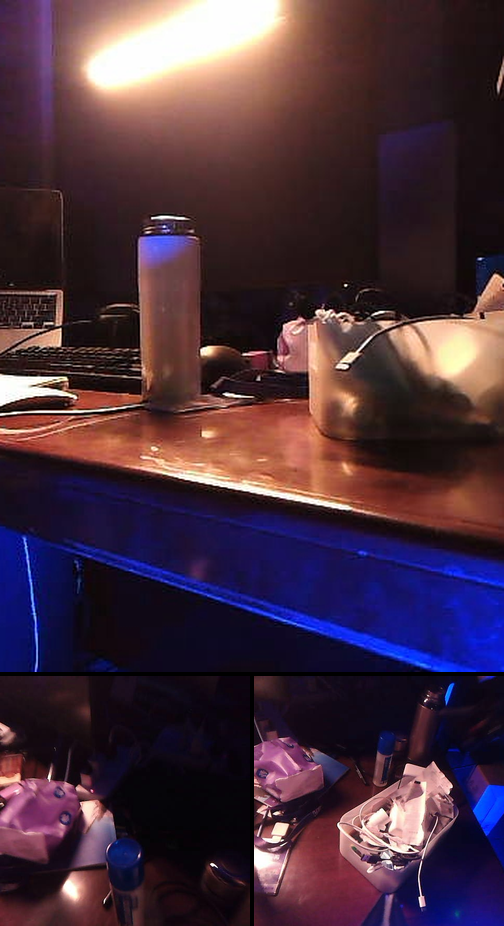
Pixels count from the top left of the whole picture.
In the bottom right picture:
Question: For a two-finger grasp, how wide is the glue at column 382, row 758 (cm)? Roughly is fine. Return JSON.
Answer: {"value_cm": 4}

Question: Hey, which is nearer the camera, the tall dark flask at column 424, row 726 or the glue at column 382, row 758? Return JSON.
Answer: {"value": "glue"}

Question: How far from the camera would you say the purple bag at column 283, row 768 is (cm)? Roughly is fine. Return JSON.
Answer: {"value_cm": 48}

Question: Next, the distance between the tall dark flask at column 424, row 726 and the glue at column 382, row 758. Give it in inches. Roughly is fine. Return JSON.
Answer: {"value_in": 7}

